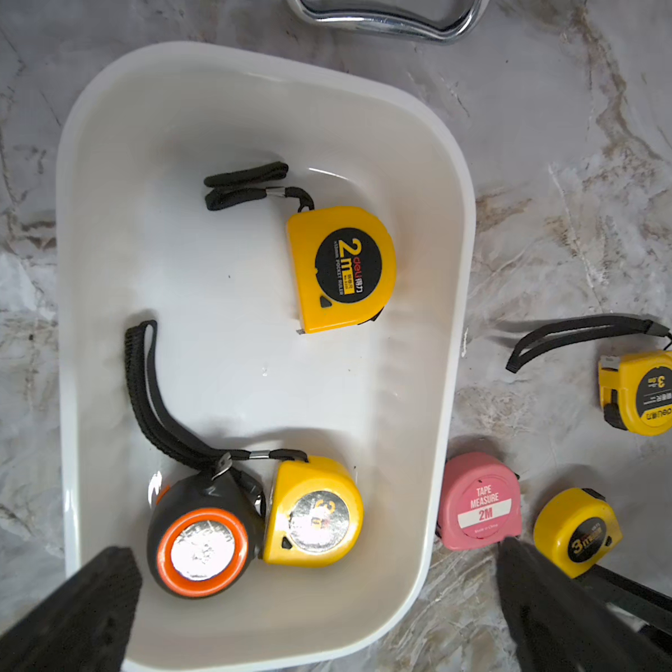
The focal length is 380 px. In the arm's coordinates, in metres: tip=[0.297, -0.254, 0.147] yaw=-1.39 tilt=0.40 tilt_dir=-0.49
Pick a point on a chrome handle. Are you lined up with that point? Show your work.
Chrome handle: pixel (381, 23)
Where the gripper would land: (260, 404)
Gap right in the picture ≈ 0.065 m
Gap up in the picture ≈ 0.191 m
Picture right, in the arm's axes = (cos(yaw), sin(yaw)) = (cos(-1.39), sin(-1.39)) = (0.180, -0.984)
Picture up, in the arm's axes = (-sin(yaw), cos(yaw)) = (0.984, 0.180)
Move = gap right × picture right + gap up × picture up = 0.065 × (0.180, -0.984) + 0.191 × (0.984, 0.180) = (0.200, -0.030) m
Target = tip + move = (0.297, -0.254) + (0.200, -0.030) = (0.497, -0.284) m
Length of the move = √(0.200² + (-0.030)²) = 0.202 m
Lined up (within 0.02 m)? 0.202 ≥ 0.02, so no
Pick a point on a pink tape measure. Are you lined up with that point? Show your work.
Pink tape measure: pixel (479, 505)
Where the gripper would land: (260, 404)
Gap right in the picture ≈ 0.139 m
Gap up in the picture ≈ -0.070 m
Picture right, in the arm's axes = (cos(yaw), sin(yaw)) = (cos(-1.39), sin(-1.39)) = (0.180, -0.984)
Picture up, in the arm's axes = (-sin(yaw), cos(yaw)) = (0.984, 0.180)
Move = gap right × picture right + gap up × picture up = 0.139 × (0.180, -0.984) + (-0.070) × (0.984, 0.180) = (-0.044, -0.149) m
Target = tip + move = (0.297, -0.254) + (-0.044, -0.149) = (0.253, -0.403) m
Length of the move = √((-0.044)² + (-0.149)²) = 0.155 m
Lined up (within 0.02 m)? 0.155 ≥ 0.02, so no
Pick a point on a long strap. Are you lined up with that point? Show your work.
Long strap: pixel (584, 329)
Where the gripper would land: (260, 404)
Gap right in the picture ≈ 0.230 m
Gap up in the picture ≈ 0.035 m
Picture right, in the arm's axes = (cos(yaw), sin(yaw)) = (cos(-1.39), sin(-1.39)) = (0.180, -0.984)
Picture up, in the arm's axes = (-sin(yaw), cos(yaw)) = (0.984, 0.180)
Move = gap right × picture right + gap up × picture up = 0.230 × (0.180, -0.984) + 0.035 × (0.984, 0.180) = (0.076, -0.220) m
Target = tip + move = (0.297, -0.254) + (0.076, -0.220) = (0.373, -0.474) m
Length of the move = √(0.076² + (-0.220)²) = 0.233 m
Lined up (within 0.02 m)? 0.233 ≥ 0.02, so no
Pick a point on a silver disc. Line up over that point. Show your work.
Silver disc: pixel (313, 511)
Where the gripper would land: (260, 404)
Gap right in the picture ≈ 0.025 m
Gap up in the picture ≈ -0.052 m
Picture right, in the arm's axes = (cos(yaw), sin(yaw)) = (cos(-1.39), sin(-1.39)) = (0.180, -0.984)
Picture up, in the arm's axes = (-sin(yaw), cos(yaw)) = (0.984, 0.180)
Move = gap right × picture right + gap up × picture up = 0.025 × (0.180, -0.984) + (-0.052) × (0.984, 0.180) = (-0.047, -0.034) m
Target = tip + move = (0.297, -0.254) + (-0.047, -0.034) = (0.250, -0.288) m
Length of the move = √((-0.047)² + (-0.034)²) = 0.058 m
Lined up before the move (within 0.02 m)? 0.058 ≥ 0.02, so no
